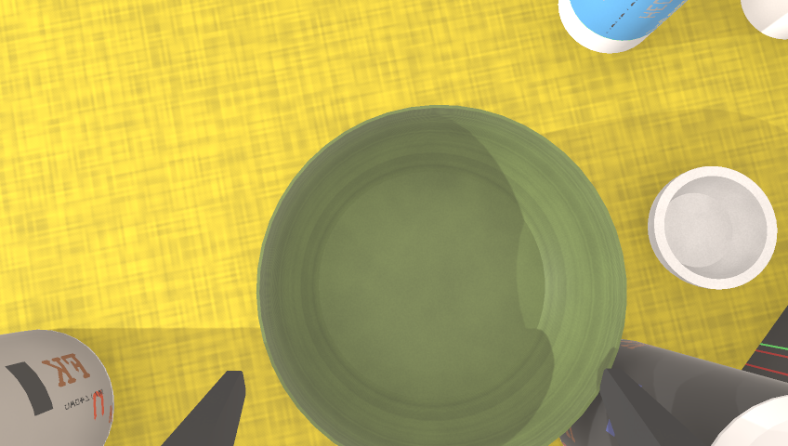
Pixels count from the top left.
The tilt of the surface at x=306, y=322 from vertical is 30 degrees.
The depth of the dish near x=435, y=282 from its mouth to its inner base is 5 cm.
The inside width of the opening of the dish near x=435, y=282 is 14 cm.
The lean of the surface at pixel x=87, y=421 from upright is 0 degrees.
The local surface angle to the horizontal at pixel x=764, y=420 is 45 degrees.
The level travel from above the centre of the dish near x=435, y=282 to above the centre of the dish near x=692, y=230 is 13 cm.
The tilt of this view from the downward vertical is 6 degrees.
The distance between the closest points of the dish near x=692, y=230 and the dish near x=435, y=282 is 4 cm.
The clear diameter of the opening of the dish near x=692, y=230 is 5 cm.
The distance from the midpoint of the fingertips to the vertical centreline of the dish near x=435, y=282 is 3 cm.
